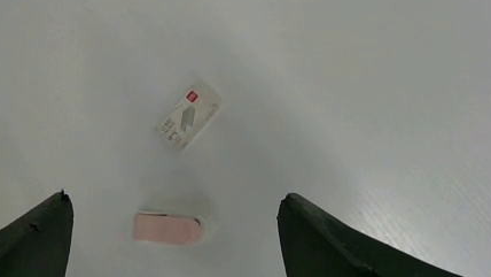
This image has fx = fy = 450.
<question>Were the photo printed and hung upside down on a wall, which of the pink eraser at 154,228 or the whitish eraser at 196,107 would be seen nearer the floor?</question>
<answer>the whitish eraser</answer>
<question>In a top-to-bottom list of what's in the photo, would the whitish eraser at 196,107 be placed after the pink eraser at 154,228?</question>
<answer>no</answer>
